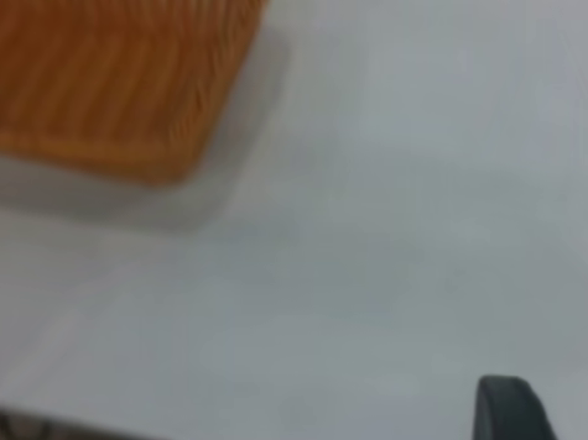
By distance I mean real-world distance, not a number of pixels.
Input: Can you estimate how far the spot at (256,163) is from the spot at (194,145)? Answer in a sentence.
Output: The distance separating the spot at (194,145) and the spot at (256,163) is roughly 6.2 cm.
Input: If I'm looking through this camera, how far away is the spot at (380,257)? Answer in a sentence.
Output: The z-distance from the camera to the spot at (380,257) is 48.1 cm.
Input: Camera-to-basket @ (84,51) range? Answer in a sentence.
Output: The range from the camera to the basket @ (84,51) is 57.8 cm.
